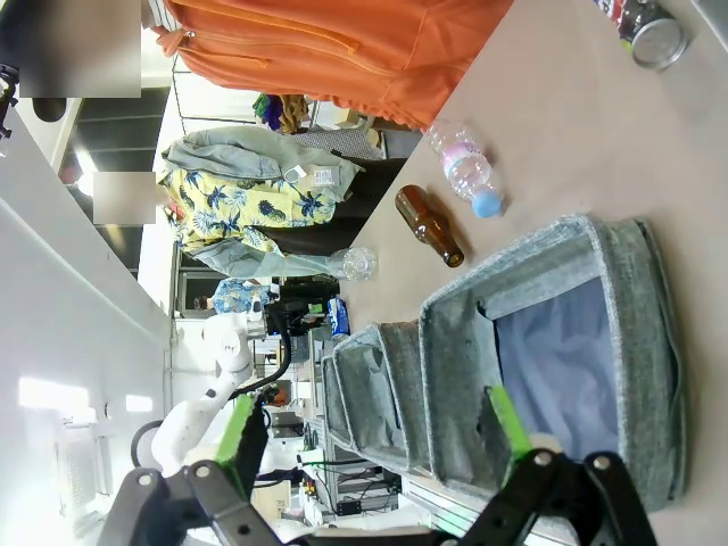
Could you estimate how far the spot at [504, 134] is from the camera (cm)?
About 44.5 cm.
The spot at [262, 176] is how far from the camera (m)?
About 1.204 m.
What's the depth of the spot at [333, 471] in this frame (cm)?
About 218.4 cm.
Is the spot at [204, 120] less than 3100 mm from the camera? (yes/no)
No.
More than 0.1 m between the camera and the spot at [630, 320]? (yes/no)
Yes.
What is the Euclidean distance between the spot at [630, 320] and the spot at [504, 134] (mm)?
About 308 mm.
